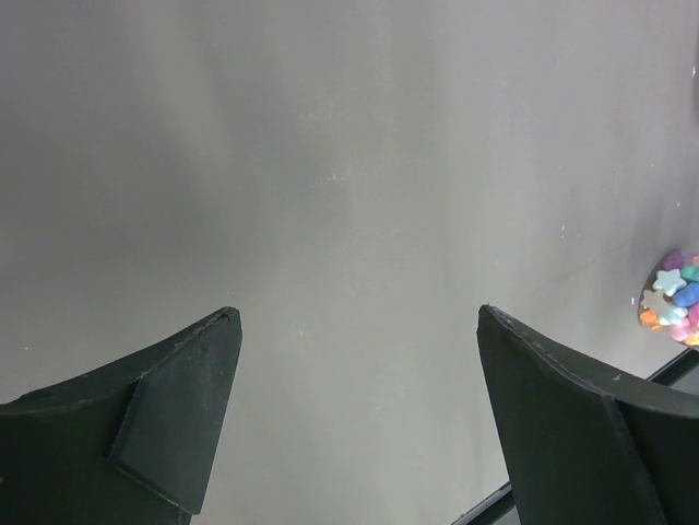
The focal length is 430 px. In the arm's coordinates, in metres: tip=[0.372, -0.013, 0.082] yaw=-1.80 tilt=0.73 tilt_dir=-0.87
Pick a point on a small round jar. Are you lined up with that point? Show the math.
Small round jar: at (668, 305)
Spot straight below the gripper: (294, 266)
Offset right in the picture ≈ 0.331 m
Offset up in the picture ≈ -0.086 m
Picture right, in the arm's axes = (cos(yaw), sin(yaw)) = (cos(-1.80), sin(-1.80)) = (-0.227, -0.974)
Picture up, in the arm's axes = (-sin(yaw), cos(yaw)) = (0.974, -0.227)
Move = offset right × picture right + offset up × picture up = 0.331 × (-0.227, -0.974) + (-0.086) × (0.974, -0.227) = (-0.159, -0.303) m
New position = tip + move = (0.372, -0.013) + (-0.159, -0.303) = (0.213, -0.316) m
Distance to move = √((-0.159)² + (-0.303)²) = 0.342 m
Lined up (within 0.02 m)? 0.342 ≥ 0.02, so no
